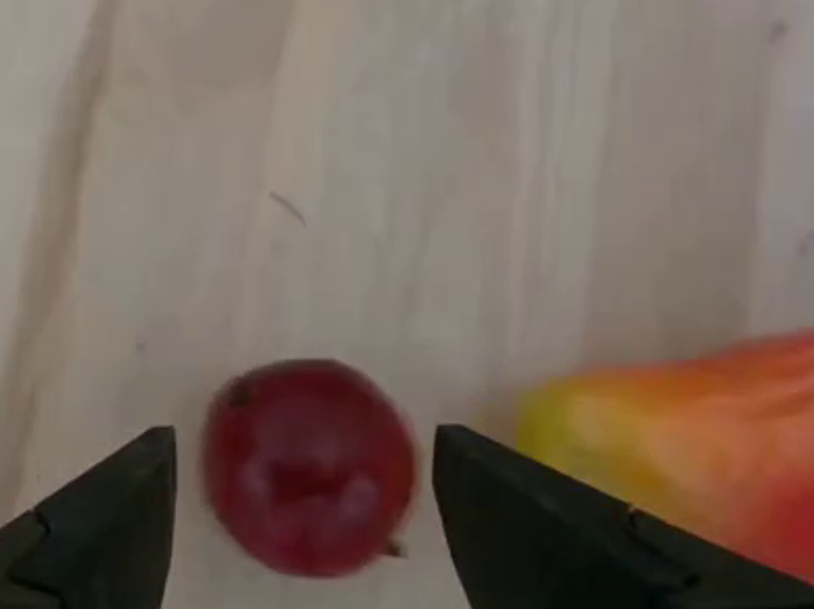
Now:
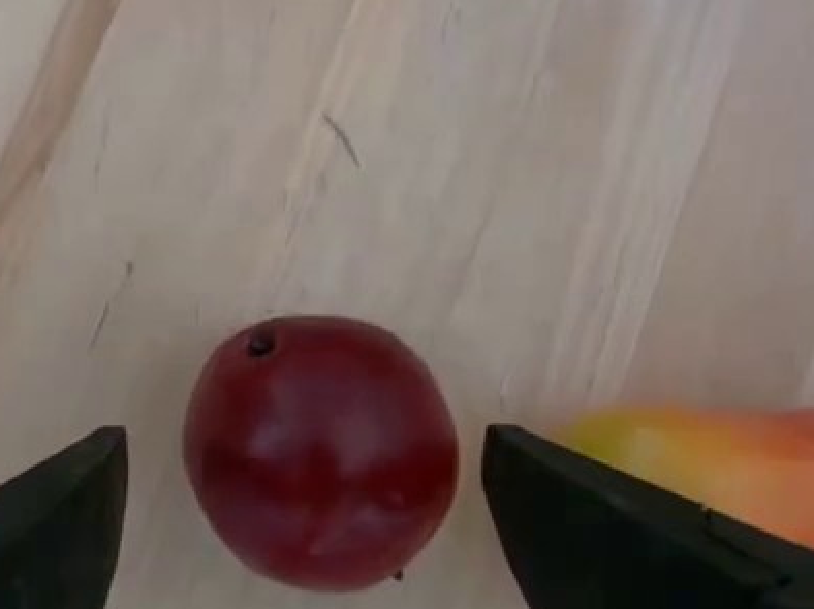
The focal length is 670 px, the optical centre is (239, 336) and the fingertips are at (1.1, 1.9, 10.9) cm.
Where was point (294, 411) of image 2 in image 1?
[275, 443]
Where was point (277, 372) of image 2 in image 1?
[257, 416]
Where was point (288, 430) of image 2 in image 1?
[272, 458]
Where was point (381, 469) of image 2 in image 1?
[350, 476]
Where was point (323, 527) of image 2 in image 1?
[312, 528]
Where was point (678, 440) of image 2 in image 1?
[610, 400]
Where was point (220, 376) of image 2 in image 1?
[217, 422]
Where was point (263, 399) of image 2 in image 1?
[249, 438]
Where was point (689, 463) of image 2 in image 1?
[622, 418]
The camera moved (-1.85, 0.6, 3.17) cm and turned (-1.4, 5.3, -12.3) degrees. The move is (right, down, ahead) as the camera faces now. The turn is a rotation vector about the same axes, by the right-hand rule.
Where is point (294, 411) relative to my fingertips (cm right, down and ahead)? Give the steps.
In image 1: (275, 443)
Lens distortion: small
Corrected for the turn = (275, 443) rotated by (1.4, -5.3, 12.3) degrees = (192, 425)
Disparity in x = 192 − 294 = -102 px
Pixels from centre = 192 − 239 = -47 px
Depth = (focal length × move right − pixels from centre × move ahead) ÷ disparity = (670 × (-1.85) − (-47) × 3.17) ÷ (-102) = (-1239.5 − (-148.99)) ÷ (-102) = -1090.51 ÷ (-102) = 10.7 cm
Right of the camera = (x − centre x) × depth ÷ focal length = (294 − 239) × 10.7 ÷ 670 = 0.9 cm
Down from the camera = (y − centre y) × depth ÷ focal length = (411 − 336) × 10.7 ÷ 670 = 1.2 cm
From the fingertips = (right, down, depth) − fingertips = (0.9, 1.2, 10.7) − (1.1, 1.9, 10.9) = (-0.2, -0.7, -0.2) cm
Would the fingertips close on that exact spot? yes
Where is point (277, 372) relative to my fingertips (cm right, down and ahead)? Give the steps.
In image 1: (257, 416)
Lens distortion: small
Corrected for the turn = (257, 416) rotated by (1.4, -5.3, 12.3) degrees = (180, 395)
Disparity in x = 180 − 277 = -97 px
Pixels from centre = 180 − 239 = -59 px
Depth = (focal length × move right − pixels from centre × move ahead) ÷ disparity = (670 × (-1.85) − (-59) × 3.17) ÷ (-97) = (-1239.5 − (-187.03)) ÷ (-97) = -1052.47 ÷ (-97) = 10.9 cm
Right of the camera = (x − centre x) × depth ÷ focal length = (277 − 239) × 10.9 ÷ 670 = 0.6 cm
Down from the camera = (y − centre y) × depth ÷ focal length = (372 − 336) × 10.9 ÷ 670 = 0.6 cm
From the fingertips = (right, down, depth) − fingertips = (0.6, 0.6, 10.9) − (1.1, 1.9, 10.9) = (-0.5, -1.3, 0.0) cm
Would the fingertips close on that exact spot? maybe
